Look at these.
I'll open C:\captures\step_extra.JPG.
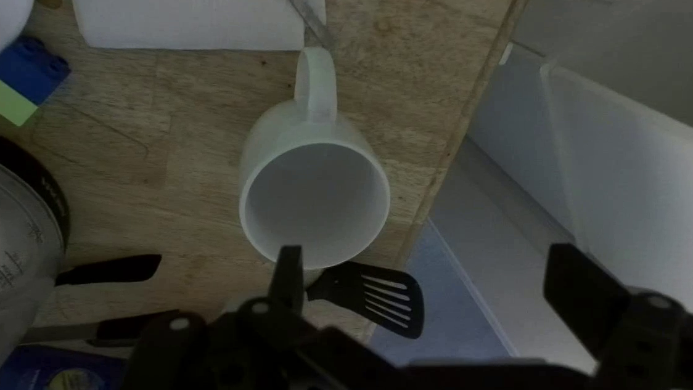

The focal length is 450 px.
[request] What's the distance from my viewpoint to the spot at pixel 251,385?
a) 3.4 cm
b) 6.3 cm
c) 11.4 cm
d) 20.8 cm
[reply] c
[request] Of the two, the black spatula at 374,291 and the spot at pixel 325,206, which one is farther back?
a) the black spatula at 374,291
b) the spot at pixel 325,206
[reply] a
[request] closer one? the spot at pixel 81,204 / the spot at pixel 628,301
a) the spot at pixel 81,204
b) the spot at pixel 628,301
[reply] b
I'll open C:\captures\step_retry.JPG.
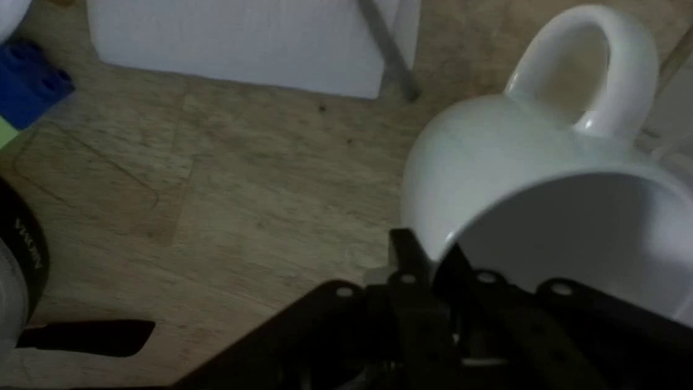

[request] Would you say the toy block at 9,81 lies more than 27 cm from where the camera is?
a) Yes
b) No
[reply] b
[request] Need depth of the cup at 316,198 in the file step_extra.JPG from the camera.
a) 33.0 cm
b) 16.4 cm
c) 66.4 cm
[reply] a
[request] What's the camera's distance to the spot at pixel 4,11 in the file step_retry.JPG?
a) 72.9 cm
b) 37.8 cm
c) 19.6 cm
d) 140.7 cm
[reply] c
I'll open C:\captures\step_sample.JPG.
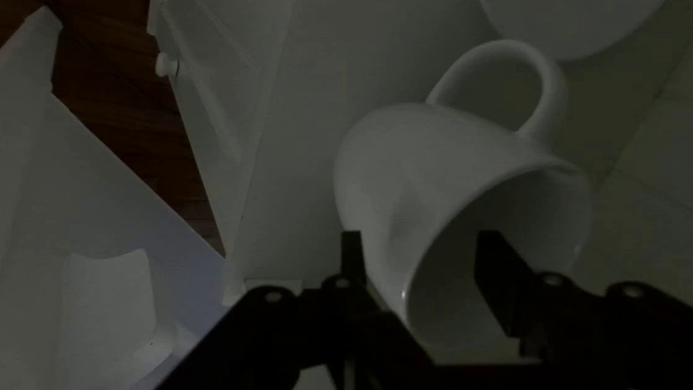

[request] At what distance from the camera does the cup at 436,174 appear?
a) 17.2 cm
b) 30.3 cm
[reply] a
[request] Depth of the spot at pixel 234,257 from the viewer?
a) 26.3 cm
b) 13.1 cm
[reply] a
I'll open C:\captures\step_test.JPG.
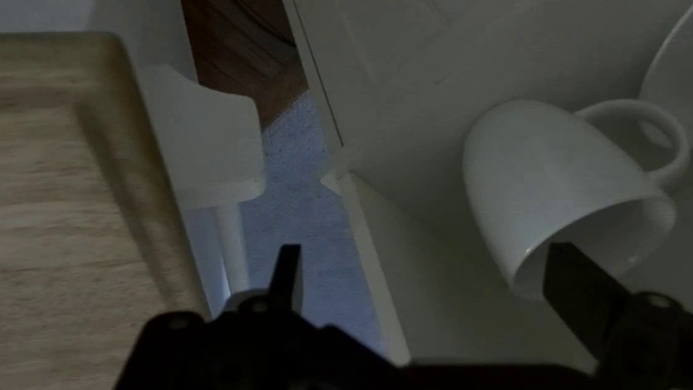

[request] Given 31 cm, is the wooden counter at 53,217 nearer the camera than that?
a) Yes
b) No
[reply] a
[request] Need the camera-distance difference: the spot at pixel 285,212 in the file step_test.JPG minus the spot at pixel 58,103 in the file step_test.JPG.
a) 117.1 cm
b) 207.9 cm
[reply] a
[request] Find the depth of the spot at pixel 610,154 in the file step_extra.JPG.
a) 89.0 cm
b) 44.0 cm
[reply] b
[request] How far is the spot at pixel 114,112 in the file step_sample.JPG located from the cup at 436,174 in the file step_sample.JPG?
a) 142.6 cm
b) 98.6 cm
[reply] b
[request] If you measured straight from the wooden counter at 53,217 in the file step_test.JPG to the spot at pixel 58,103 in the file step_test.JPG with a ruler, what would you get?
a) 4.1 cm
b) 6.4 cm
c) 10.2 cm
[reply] b
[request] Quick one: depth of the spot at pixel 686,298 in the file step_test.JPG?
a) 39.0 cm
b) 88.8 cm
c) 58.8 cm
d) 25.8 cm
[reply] a
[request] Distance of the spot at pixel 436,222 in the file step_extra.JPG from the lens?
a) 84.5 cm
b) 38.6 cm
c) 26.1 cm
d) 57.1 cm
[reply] a
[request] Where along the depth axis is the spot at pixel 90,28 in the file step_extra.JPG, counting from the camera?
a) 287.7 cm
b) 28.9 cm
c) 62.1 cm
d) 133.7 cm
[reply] b
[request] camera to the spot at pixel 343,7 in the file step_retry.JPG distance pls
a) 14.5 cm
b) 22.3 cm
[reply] b
